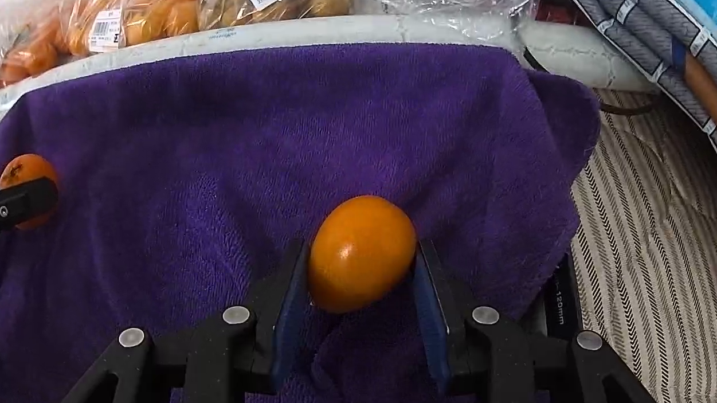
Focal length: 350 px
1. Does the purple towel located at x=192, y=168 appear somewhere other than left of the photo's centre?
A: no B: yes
A
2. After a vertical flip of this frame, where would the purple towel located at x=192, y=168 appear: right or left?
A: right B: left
B
